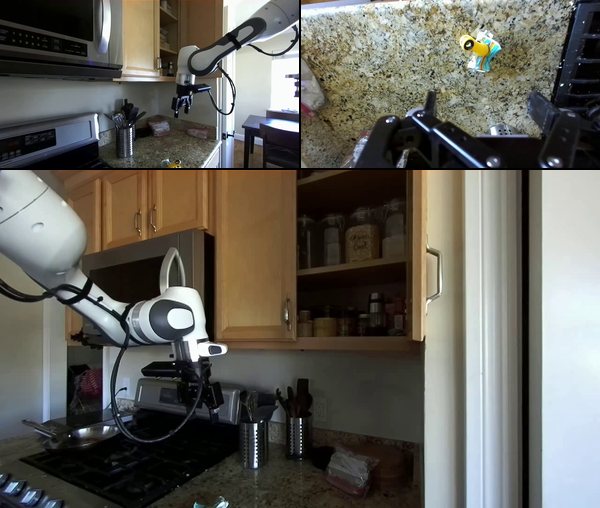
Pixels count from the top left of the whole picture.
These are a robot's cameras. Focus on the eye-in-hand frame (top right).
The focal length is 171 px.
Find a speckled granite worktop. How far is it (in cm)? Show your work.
Location: (394, 58)
Edge pixels: (320, 84), (553, 84)
Apparent size = 553 - 320 = 233 px
Actual size ≈ 66.7 cm
Depth = focal length × actual size / apparent size = 171 × 66.7 / 233 = 49.0 cm
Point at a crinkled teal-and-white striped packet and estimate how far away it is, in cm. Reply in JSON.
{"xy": [484, 62], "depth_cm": 43.9}
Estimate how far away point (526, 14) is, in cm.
39.4
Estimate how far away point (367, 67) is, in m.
0.471
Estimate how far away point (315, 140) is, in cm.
55.6
